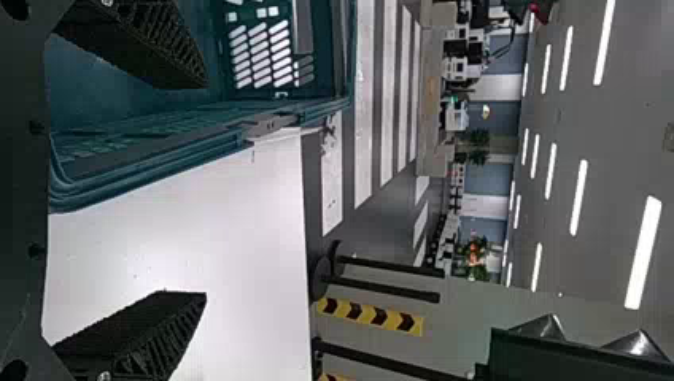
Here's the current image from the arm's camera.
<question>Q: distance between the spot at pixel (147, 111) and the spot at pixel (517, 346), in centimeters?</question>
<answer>I get 169.0cm.</answer>
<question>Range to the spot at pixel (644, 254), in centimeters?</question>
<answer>That's 329.3cm.</answer>
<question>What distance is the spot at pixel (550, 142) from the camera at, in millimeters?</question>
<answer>Close to 7917mm.</answer>
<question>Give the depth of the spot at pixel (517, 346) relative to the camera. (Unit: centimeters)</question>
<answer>148.4cm, roughly.</answer>
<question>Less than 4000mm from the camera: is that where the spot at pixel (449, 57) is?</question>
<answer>no</answer>
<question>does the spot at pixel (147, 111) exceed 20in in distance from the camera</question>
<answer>no</answer>
